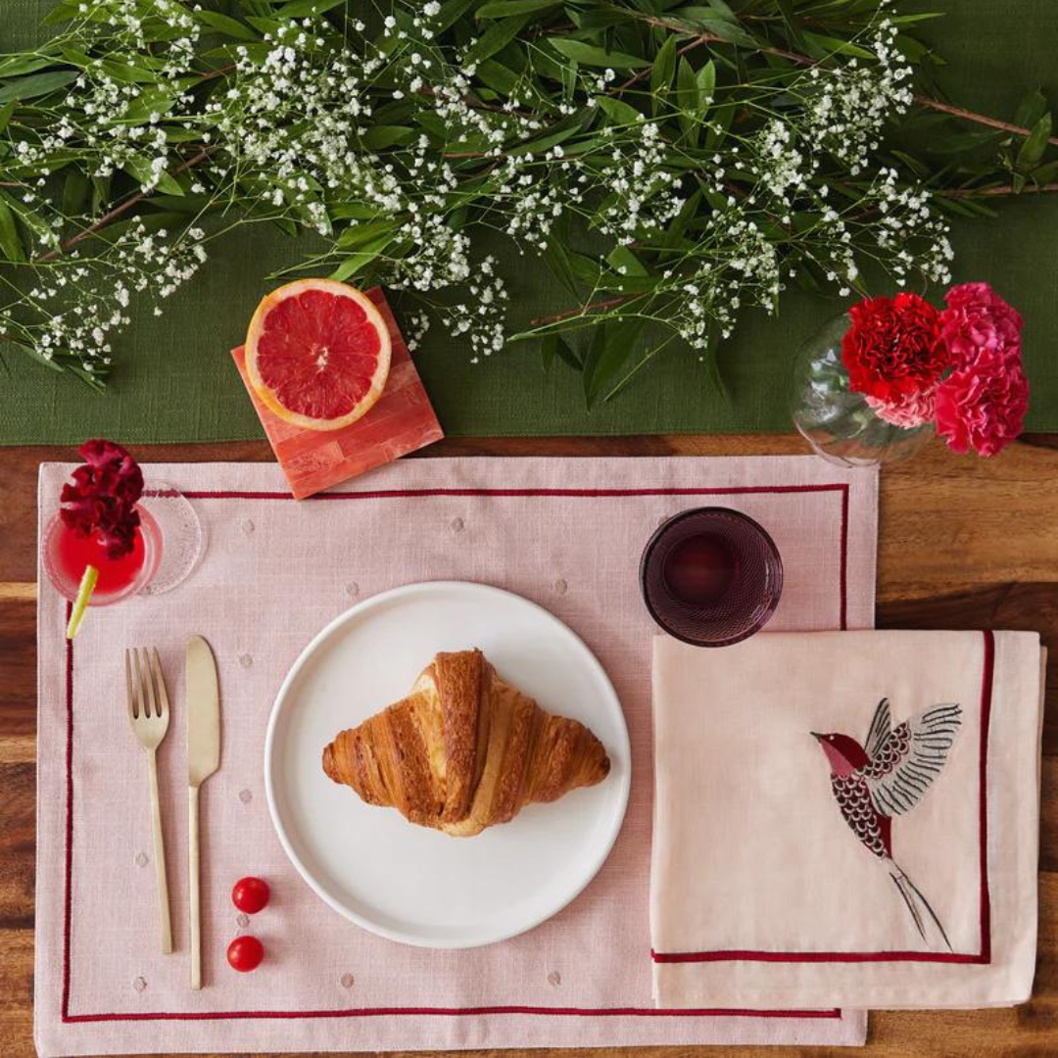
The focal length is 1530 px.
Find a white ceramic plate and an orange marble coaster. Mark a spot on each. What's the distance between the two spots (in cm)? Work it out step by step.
White ceramic plate: pixel (420, 857), depth ≈ 92.3 cm
Orange marble coaster: pixel (360, 437), depth ≈ 91.5 cm
Gap across the image ≈ 25.6 cm
Depth gap = 92.3 - 91.5 = 0.8 cm
Straight-line distance = sqrt(gap across the image^2 + depth gap^2) = sqrt(25.6^2 + 0.8^2) = 25.6 cm
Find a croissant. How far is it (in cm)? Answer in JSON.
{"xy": [464, 751], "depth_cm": 85.5}
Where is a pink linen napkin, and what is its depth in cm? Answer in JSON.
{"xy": [847, 819], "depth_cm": 91.9}
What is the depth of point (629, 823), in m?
0.930
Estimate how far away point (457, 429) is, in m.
0.927
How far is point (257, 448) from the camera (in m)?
0.926
